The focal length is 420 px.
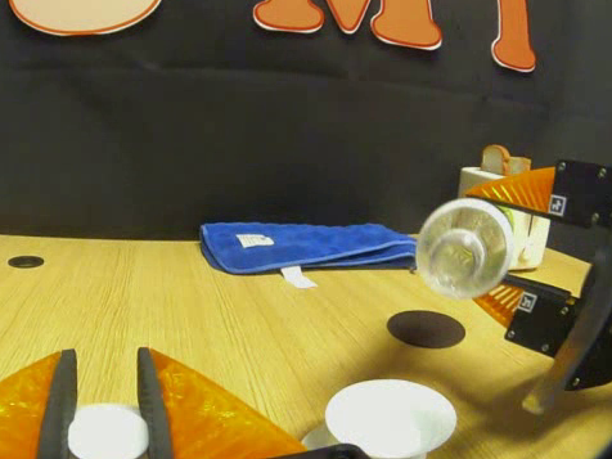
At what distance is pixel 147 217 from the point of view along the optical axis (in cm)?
67.4

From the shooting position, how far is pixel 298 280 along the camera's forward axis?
2.000ft

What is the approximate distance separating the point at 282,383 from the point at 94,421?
0.882 feet

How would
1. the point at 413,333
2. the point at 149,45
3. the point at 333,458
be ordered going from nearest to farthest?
the point at 333,458 → the point at 413,333 → the point at 149,45

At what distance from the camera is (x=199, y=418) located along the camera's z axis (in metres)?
0.106

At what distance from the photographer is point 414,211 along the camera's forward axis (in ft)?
2.734

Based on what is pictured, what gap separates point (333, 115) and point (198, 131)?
0.791ft

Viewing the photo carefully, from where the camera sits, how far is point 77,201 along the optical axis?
613mm

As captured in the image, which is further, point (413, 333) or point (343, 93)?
point (343, 93)

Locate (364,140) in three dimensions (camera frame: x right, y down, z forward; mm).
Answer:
(115, -173, 741)

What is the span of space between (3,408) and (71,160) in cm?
61.1

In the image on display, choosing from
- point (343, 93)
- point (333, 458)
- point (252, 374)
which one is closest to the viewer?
point (333, 458)

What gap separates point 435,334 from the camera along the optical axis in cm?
46.1

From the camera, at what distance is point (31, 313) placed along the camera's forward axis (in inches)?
14.49

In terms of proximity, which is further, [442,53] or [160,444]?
[442,53]

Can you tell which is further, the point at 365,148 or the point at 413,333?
the point at 365,148

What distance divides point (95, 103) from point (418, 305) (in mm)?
595

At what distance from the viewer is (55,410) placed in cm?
9.0

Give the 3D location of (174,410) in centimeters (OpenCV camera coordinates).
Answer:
(-3.2, 6.1, 10.7)

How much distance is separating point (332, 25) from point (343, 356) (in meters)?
0.571

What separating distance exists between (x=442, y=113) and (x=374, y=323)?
0.488 metres

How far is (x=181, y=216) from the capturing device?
0.696 m

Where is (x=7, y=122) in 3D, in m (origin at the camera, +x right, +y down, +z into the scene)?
(-0.466, -0.196, 0.506)
